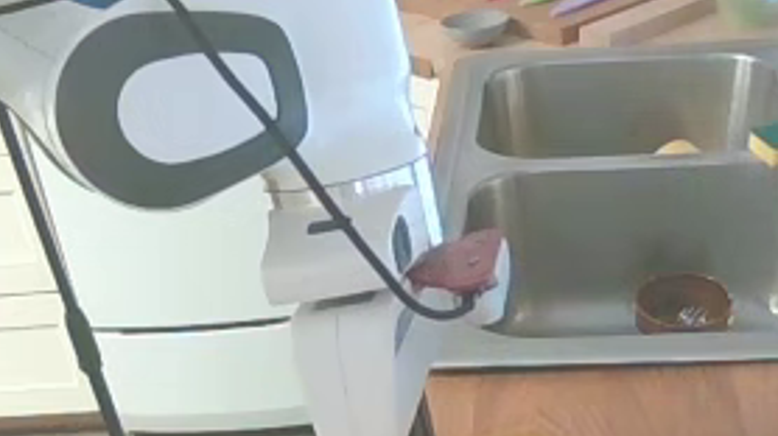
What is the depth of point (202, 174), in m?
0.48
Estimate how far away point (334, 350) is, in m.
0.50
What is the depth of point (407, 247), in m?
0.52
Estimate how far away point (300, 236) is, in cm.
52.2
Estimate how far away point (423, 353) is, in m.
0.60
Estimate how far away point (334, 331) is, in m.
0.50
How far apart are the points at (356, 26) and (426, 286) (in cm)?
17.7
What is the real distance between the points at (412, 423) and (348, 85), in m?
0.18
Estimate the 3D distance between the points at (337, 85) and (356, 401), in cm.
14.8
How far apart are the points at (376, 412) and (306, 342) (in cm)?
4.5
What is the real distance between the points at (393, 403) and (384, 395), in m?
0.007
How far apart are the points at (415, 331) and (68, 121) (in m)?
0.21
